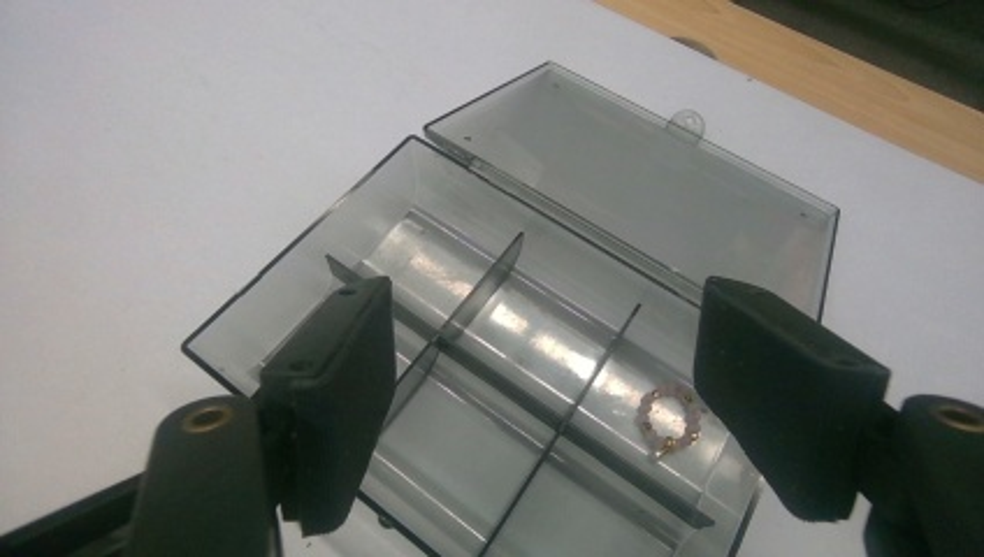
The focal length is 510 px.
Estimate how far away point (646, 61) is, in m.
0.32
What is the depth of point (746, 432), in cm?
8.5
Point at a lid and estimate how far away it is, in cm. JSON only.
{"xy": [681, 207], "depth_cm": 26.0}
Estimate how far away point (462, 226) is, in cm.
24.6
